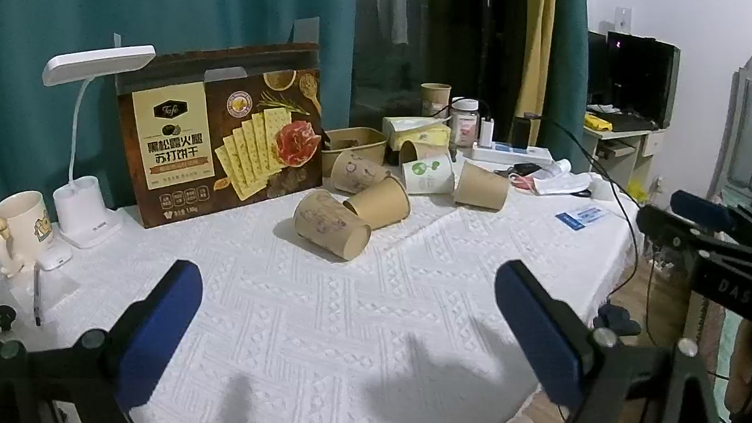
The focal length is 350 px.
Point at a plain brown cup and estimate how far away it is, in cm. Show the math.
Position in the image: (378, 203)
Endpoints: (369, 188), (389, 225)
Size in the image = √((389 − 369)² + (225 − 188)²) = 42 px
Physical size ≈ 6.1 cm
Depth = focal length × physical size / size in the image = 350 × 6.1 / 42 = 50.8 cm
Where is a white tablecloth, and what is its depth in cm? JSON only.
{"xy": [295, 342], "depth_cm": 30.9}
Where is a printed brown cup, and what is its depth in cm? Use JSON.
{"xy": [332, 232], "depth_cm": 42.3}
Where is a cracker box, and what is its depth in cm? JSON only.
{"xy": [227, 138], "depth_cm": 51.4}
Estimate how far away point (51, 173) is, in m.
0.44
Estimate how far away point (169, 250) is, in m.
0.43
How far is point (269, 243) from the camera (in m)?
0.47
